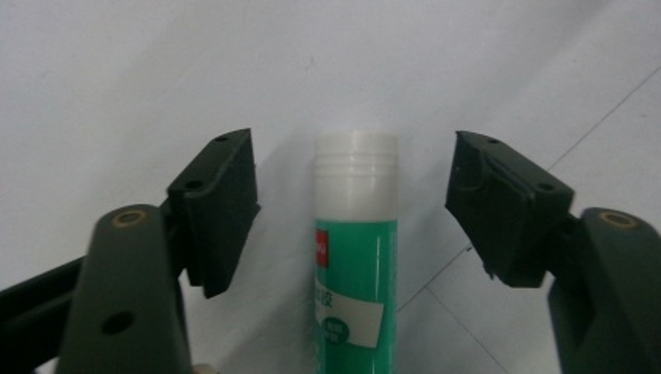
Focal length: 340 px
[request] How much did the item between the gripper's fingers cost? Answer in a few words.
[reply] Can't tell from the photo.
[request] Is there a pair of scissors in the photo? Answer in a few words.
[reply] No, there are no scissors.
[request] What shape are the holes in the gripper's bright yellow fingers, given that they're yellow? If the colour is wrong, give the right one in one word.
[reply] Black
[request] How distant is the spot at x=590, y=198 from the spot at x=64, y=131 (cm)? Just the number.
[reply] 18.5
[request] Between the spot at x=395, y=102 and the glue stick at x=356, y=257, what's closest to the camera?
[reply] glue stick at x=356, y=257
